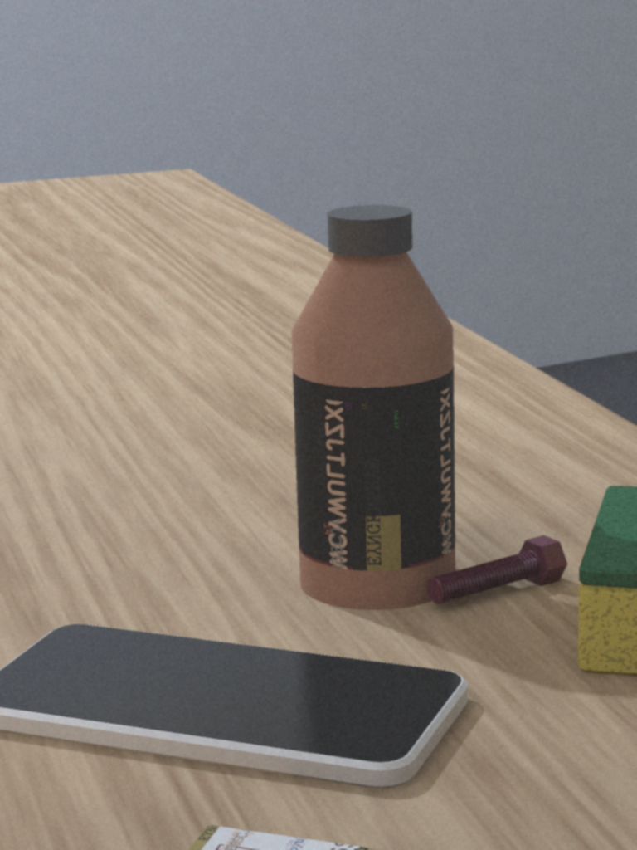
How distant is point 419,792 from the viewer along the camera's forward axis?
54.5 centimetres

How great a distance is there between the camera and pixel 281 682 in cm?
60.2

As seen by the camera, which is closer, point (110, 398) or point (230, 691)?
point (230, 691)

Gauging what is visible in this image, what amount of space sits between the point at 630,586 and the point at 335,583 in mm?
120

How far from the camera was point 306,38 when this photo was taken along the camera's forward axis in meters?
4.171

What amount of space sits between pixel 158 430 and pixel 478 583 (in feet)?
0.889

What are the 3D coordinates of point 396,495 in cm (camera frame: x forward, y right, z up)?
(66.9, 2.8, -2.5)

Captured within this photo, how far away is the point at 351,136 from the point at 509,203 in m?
0.467

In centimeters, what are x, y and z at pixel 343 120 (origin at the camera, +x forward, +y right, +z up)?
(426.2, 5.7, 68.4)

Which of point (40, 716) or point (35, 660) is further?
point (35, 660)

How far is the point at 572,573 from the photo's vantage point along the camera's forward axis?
0.710 m

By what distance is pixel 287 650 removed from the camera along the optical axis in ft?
2.056

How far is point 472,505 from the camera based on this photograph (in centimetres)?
78.8

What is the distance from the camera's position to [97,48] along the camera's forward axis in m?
3.956

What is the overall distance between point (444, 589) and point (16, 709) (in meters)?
0.164

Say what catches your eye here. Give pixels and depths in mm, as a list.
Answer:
- bolt [527,565]: 693 mm

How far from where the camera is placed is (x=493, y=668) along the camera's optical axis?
2.060 feet
